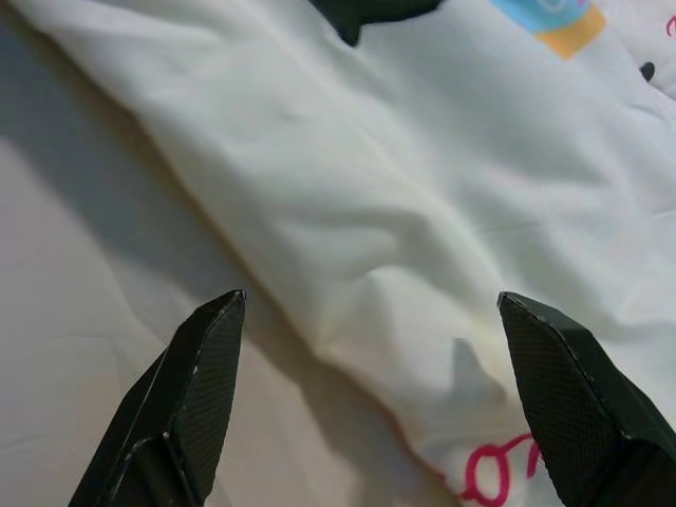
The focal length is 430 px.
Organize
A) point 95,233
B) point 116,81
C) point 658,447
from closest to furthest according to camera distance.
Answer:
1. point 658,447
2. point 116,81
3. point 95,233

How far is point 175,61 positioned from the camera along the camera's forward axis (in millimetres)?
108

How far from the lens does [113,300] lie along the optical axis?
4.92 inches

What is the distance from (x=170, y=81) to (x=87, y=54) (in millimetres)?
21

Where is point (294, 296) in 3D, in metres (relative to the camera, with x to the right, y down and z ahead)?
(-0.012, 0.012, 0.119)

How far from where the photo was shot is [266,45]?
0.118 meters

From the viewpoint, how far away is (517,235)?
5.28 inches

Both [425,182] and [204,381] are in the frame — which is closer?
[204,381]

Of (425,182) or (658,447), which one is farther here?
(425,182)

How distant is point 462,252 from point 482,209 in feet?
0.063

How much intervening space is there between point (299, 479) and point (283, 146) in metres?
0.094

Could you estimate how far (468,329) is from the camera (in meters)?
0.120

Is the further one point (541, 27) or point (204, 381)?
point (541, 27)

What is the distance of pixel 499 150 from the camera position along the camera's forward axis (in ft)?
0.446

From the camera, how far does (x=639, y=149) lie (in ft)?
0.491

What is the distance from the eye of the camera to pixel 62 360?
0.115 metres

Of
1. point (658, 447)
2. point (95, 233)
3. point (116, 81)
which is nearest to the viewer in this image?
point (658, 447)

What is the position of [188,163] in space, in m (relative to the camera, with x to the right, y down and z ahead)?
(-0.039, -0.023, 0.113)

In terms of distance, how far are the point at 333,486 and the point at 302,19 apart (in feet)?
0.451

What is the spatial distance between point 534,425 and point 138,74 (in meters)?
0.120

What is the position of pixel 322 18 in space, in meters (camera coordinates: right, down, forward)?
(-0.005, -0.069, 0.129)

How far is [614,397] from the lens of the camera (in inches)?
2.78

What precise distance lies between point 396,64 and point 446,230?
0.055 metres
